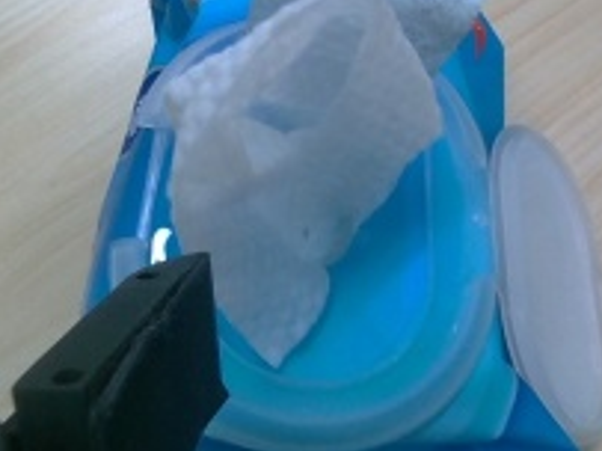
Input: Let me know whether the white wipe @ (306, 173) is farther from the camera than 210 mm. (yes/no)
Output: No
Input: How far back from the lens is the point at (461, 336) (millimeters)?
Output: 127 mm
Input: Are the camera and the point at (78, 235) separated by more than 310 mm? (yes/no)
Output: No
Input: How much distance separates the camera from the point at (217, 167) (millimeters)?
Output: 100 mm
